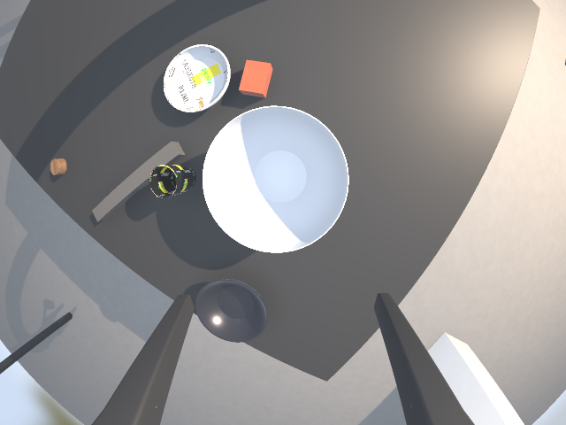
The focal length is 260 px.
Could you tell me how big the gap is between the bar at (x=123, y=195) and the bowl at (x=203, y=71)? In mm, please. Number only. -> 46
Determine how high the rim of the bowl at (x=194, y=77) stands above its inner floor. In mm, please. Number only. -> 20
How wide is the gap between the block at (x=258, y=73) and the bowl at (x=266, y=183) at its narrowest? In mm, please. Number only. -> 46
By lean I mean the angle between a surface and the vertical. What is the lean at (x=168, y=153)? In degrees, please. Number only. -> 89
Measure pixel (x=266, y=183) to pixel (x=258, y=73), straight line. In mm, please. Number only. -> 152
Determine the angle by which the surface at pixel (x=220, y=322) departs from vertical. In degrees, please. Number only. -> 42
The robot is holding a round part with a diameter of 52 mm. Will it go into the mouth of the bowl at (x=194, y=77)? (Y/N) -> Y
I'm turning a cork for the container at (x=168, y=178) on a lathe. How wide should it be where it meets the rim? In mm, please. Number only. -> 41
